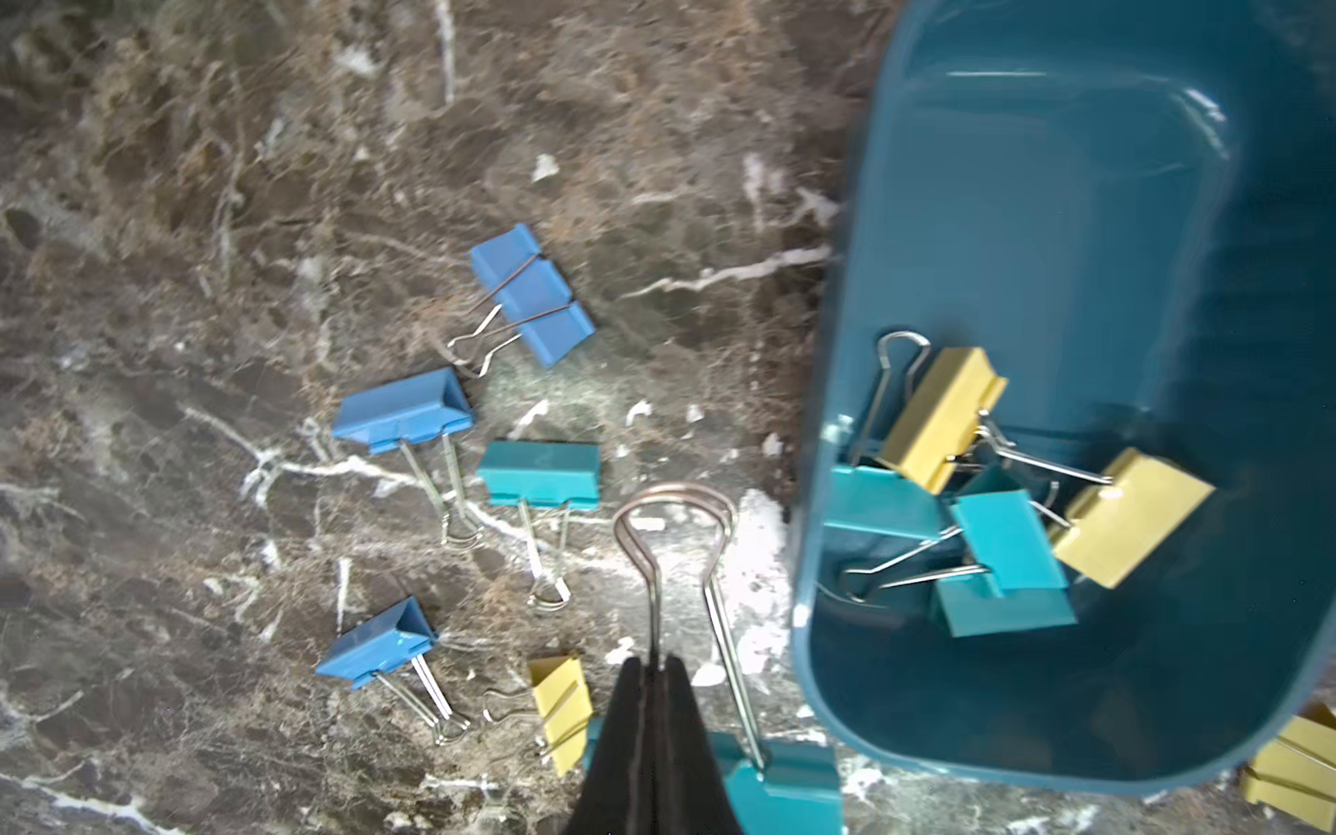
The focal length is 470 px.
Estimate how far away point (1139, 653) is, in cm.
18.6
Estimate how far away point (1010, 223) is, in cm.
18.0
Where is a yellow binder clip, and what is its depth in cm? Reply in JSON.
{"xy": [1124, 514], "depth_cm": 17.9}
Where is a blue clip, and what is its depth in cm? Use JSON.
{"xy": [415, 410], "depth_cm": 19.0}
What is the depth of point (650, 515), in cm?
22.0
